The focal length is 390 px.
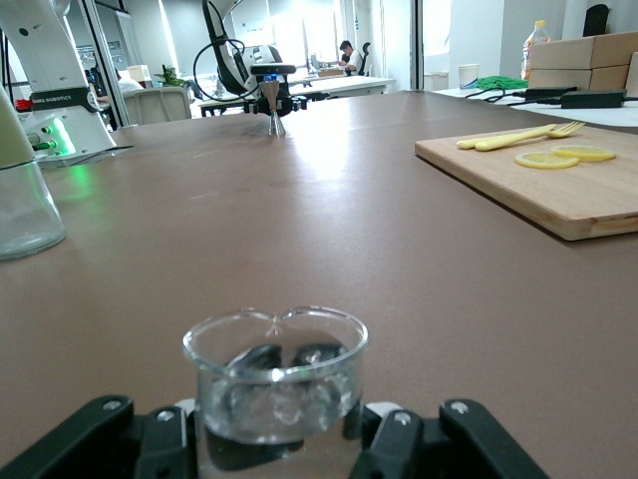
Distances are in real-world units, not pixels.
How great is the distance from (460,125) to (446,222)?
0.490m

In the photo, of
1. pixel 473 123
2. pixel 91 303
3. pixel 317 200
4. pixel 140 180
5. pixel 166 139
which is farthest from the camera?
pixel 166 139

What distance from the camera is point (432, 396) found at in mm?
166

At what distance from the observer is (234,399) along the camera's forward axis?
0.115m

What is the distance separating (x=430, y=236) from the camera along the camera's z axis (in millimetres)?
311

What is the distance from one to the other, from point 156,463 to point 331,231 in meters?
0.259

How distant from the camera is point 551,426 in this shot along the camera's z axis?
146 millimetres

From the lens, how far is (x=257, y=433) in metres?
0.113

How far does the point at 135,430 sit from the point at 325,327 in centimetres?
10.3

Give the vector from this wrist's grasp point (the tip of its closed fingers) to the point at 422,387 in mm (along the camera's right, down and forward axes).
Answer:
(55, 5, 7)

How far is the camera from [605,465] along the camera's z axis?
5.17 inches

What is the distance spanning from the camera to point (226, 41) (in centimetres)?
93.1

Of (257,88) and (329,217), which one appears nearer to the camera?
(329,217)

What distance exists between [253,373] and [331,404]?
0.086 ft

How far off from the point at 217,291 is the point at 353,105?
1.138 metres

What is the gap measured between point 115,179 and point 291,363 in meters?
0.613

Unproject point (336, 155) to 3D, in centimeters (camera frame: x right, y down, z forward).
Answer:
(2.4, -13.9, 62.4)

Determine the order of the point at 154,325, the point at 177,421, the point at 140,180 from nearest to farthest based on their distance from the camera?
1. the point at 177,421
2. the point at 154,325
3. the point at 140,180

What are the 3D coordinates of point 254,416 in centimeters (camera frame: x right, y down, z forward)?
(-1.9, 5.1, 11.1)

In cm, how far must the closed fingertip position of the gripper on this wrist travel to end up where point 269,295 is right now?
9.7

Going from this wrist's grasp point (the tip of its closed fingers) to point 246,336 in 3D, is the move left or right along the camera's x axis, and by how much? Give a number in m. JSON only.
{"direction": "left", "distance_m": 0.024}

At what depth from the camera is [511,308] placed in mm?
214

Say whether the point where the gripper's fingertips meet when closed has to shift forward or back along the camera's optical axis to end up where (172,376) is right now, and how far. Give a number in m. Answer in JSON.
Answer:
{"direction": "forward", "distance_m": 0.031}

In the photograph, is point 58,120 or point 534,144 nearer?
point 534,144

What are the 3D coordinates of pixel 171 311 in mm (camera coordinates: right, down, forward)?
(-97, 46, 250)

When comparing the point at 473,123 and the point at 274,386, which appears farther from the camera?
the point at 473,123

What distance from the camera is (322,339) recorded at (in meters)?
0.175
